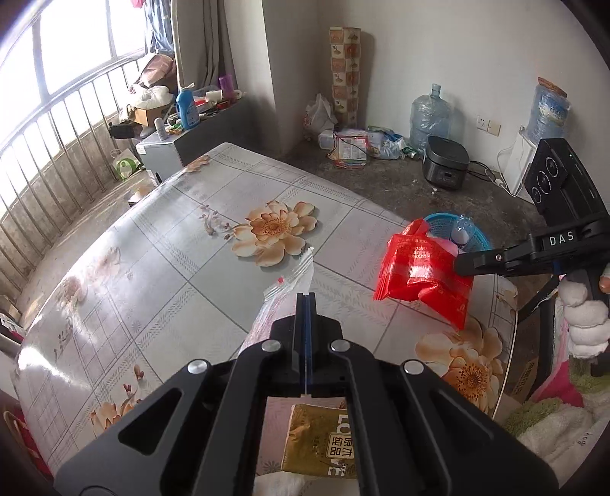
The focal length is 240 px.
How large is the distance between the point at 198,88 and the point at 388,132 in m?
1.28

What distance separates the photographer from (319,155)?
1325 millimetres

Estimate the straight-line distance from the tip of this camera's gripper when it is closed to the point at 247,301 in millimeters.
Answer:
105

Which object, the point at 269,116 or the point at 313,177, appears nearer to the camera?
the point at 313,177

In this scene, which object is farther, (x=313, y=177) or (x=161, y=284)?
(x=313, y=177)

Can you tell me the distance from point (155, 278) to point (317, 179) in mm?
267

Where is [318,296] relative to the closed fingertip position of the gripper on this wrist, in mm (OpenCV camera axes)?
(11, 15, 84)

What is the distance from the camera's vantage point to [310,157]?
132.0cm

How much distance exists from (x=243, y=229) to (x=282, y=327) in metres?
0.20

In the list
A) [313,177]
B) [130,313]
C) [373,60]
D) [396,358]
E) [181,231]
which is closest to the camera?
[396,358]

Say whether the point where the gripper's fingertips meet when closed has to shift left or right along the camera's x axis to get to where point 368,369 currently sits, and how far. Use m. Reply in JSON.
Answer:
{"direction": "right", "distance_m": 0.020}

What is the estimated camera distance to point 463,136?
46.53 inches

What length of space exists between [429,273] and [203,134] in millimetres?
1044

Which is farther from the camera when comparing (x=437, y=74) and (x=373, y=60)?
(x=373, y=60)

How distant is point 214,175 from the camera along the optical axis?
1.234ft

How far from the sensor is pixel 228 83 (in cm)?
94.8

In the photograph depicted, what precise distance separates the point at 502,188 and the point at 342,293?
150.5 centimetres

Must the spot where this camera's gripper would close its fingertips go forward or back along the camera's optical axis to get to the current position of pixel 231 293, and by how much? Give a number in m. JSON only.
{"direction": "forward", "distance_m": 0.092}

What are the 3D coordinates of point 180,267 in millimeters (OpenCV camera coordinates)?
(-150, 29, 248)

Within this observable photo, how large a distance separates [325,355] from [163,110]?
1.61 meters

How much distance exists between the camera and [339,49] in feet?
3.37

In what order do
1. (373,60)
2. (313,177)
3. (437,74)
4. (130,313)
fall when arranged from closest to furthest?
(130,313), (313,177), (437,74), (373,60)

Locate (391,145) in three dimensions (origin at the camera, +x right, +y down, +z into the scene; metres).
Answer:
(0.493, -0.562, 1.212)

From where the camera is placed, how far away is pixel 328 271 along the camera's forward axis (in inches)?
9.16

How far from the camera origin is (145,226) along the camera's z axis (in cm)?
30.2

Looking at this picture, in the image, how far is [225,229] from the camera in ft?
0.93

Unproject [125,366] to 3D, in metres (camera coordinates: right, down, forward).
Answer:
(-0.191, 0.130, 0.164)
